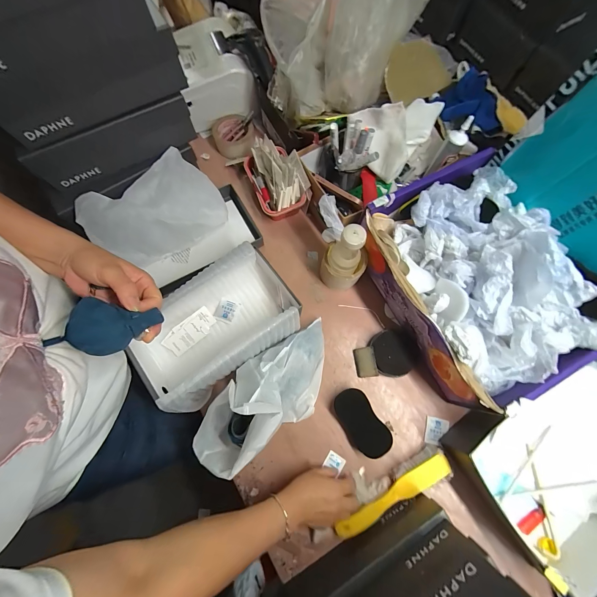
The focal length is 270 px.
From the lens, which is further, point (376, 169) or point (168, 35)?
point (376, 169)

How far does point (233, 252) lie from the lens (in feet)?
1.726

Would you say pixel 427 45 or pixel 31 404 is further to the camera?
pixel 427 45

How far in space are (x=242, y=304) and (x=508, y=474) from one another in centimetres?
60.0

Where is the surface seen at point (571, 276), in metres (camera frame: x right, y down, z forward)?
(0.380, -0.031, 0.378)

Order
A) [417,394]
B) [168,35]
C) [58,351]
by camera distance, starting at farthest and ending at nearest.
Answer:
[417,394] → [168,35] → [58,351]

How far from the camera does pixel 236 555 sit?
322 mm

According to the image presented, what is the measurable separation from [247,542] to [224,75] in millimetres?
816

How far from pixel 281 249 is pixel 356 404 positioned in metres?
0.369

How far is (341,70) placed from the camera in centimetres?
54.2

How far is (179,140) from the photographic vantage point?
1.843ft

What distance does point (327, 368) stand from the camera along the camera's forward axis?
0.559 m

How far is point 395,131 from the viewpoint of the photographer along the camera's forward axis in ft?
1.813

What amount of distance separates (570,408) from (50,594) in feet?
2.415

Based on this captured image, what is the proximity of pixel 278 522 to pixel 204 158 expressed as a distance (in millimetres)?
761

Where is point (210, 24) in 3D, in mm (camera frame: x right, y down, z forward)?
(-198, -615, 611)

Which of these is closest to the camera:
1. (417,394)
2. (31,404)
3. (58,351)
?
(31,404)

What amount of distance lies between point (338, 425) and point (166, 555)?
0.327m

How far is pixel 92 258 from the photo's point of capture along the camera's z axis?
0.308 meters

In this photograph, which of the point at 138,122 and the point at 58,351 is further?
the point at 138,122

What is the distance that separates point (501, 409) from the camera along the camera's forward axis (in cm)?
40.9

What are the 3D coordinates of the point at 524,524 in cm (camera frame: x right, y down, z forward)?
(40.1, 40.3, 48.4)

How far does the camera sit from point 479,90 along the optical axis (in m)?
0.572
